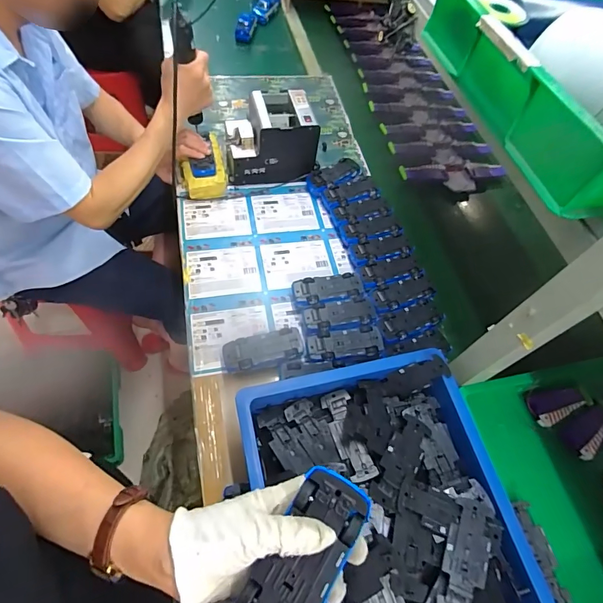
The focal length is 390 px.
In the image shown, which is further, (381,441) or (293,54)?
(293,54)

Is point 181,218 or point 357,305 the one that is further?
point 181,218

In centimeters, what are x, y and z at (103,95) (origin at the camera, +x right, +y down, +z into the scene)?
(-47.1, -49.0, 92.5)

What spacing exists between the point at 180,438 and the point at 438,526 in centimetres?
74.2

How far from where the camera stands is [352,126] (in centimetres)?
103.7

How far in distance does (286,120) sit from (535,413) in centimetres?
71.5

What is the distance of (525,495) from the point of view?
58.1 centimetres

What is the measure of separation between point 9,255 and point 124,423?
69.2 centimetres

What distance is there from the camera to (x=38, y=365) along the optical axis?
1.234 metres

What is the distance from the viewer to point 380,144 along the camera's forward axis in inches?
39.26

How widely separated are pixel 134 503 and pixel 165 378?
43.01 inches

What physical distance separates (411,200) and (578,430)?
58.8 centimetres

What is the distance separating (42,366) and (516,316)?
4.405 feet

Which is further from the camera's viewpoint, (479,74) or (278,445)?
(278,445)

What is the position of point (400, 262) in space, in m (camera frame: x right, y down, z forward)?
(0.191, -0.076, 0.754)

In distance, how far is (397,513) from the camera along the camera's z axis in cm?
47.3

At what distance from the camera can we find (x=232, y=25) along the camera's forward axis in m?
1.212

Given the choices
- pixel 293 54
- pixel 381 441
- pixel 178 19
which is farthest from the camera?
pixel 293 54

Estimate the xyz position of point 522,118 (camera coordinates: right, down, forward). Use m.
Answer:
(0.223, -0.186, 0.394)

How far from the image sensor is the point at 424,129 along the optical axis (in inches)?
39.94

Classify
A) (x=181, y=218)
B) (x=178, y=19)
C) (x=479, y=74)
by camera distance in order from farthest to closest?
(x=181, y=218)
(x=178, y=19)
(x=479, y=74)

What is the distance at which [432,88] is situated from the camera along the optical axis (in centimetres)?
112.4

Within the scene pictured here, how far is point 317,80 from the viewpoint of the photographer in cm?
110.4
